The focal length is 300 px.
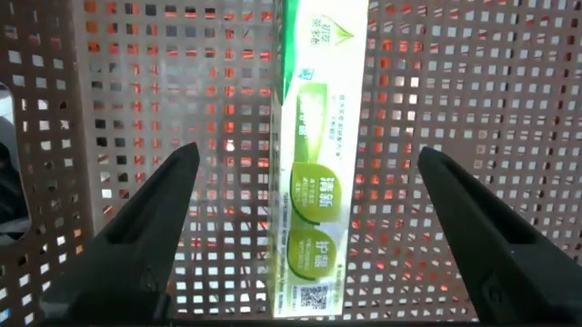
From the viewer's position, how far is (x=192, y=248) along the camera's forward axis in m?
0.205

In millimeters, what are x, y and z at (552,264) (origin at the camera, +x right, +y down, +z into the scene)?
(62, 24, 70)

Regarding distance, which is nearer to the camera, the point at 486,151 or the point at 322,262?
the point at 322,262

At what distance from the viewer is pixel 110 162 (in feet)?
0.616

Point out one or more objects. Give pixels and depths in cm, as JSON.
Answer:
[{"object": "box", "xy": [317, 155], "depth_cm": 14.7}]

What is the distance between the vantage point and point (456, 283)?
232 mm

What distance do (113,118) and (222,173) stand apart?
7.4 centimetres

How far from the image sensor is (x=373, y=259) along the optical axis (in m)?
0.221

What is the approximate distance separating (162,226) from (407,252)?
0.627 feet

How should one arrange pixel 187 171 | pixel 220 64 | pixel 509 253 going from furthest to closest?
1. pixel 220 64
2. pixel 187 171
3. pixel 509 253

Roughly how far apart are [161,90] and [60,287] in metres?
0.143

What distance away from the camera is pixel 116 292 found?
2.47 inches

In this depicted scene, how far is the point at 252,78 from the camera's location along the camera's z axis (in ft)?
0.609

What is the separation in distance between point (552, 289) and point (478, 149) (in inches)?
6.87

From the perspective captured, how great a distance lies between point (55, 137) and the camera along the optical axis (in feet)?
0.537

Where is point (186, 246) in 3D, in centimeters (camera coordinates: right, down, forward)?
(-7.1, 5.8, 20.5)

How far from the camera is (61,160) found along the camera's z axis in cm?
16.9

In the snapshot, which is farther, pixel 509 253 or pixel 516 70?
pixel 516 70
